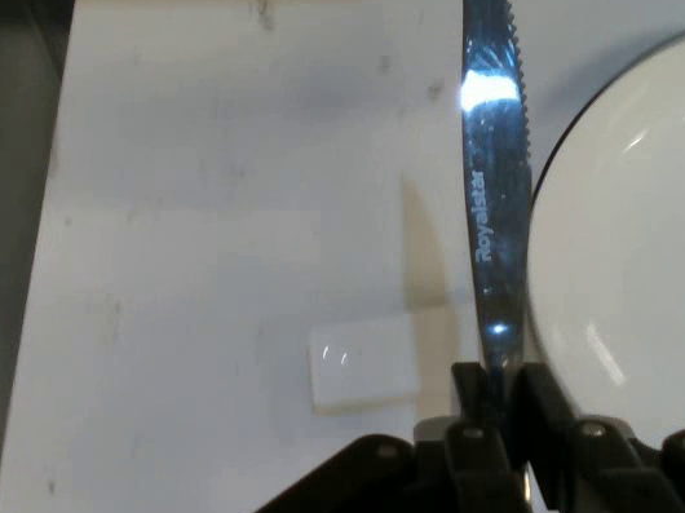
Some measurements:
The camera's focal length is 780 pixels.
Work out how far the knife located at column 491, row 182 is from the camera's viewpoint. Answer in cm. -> Roughly 17.1 cm.
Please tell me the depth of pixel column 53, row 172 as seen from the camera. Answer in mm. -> I'd say 377 mm.
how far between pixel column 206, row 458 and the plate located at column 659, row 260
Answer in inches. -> Somewhere around 7.6 in.
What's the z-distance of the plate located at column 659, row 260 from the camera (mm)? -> The depth is 294 mm.
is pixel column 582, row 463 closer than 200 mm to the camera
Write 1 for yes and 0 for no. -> 1
